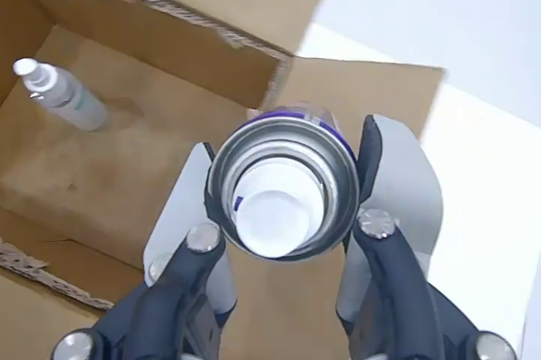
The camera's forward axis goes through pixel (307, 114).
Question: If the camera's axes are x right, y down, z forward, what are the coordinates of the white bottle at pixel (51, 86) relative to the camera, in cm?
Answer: (-21.3, -3.8, 30.5)

